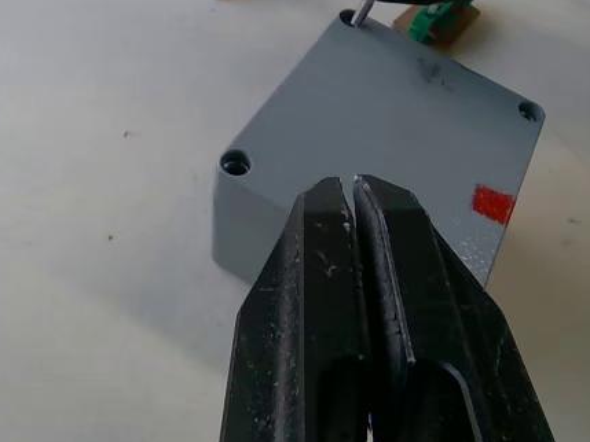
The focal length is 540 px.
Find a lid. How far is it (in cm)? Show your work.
Location: (407, 132)
Edges: (243, 127), (507, 222)
Size in pixels = sqrt((507 - 243)^2 + (222 - 127)^2) = 281 px
Real size ≈ 7.2 cm
Distance from the camera = focal length * real size / size in pixels = 540 * 7.2 / 281 = 13.8 cm
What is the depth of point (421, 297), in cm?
6.4
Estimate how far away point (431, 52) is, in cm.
16.9
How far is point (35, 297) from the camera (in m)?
0.162
